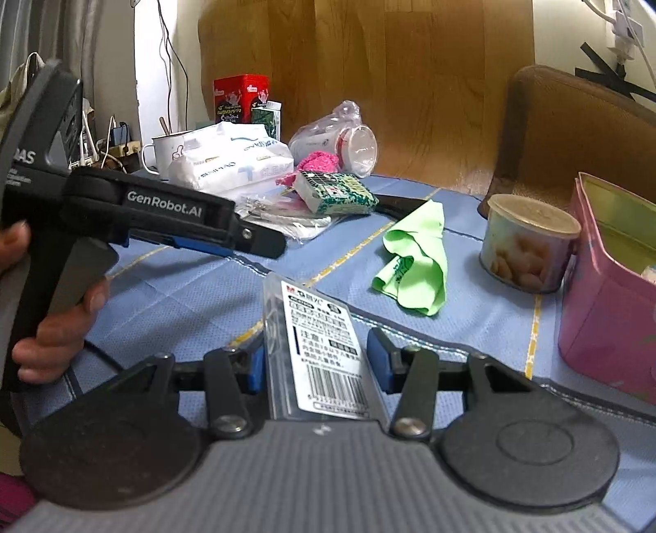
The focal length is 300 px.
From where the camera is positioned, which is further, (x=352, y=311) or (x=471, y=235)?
(x=471, y=235)

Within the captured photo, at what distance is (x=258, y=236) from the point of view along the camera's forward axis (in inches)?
6.37

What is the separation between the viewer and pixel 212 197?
0.123 meters

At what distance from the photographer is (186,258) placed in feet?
0.825

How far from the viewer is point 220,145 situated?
0.352m

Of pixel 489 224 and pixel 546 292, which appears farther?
pixel 489 224

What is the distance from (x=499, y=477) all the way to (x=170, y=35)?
103.8 centimetres

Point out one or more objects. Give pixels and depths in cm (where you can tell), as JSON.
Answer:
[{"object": "clear plastic pack", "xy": [320, 348]}, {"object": "round can", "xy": [528, 245], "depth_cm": 18.4}, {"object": "pink box", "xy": [607, 311]}]

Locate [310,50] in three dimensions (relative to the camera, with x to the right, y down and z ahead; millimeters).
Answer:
(-20, -431, 511)

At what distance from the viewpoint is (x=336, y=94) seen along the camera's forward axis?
53.6 centimetres

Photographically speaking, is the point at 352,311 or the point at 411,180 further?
the point at 411,180

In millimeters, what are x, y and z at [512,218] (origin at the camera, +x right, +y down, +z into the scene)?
(141, -32, 189)

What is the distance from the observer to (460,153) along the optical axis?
0.463 metres

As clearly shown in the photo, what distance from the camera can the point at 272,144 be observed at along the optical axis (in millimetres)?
394

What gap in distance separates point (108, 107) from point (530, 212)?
1.101 m

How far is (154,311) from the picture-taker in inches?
7.46

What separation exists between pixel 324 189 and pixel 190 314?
0.571 feet

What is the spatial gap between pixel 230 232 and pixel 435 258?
0.491 feet
